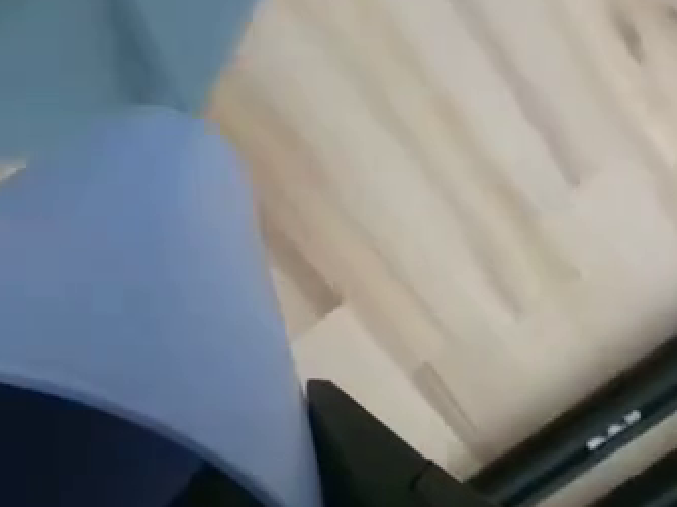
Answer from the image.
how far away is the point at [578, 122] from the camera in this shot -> Roughly 12.1 in.
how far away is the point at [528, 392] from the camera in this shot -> Roughly 13.3 in.
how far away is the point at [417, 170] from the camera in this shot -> Roughly 11.9 in.
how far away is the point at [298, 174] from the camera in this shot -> Roughly 11.6 in.
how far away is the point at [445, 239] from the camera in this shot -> Roughly 12.3 in.
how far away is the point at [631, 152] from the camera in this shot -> Roughly 12.3 in.
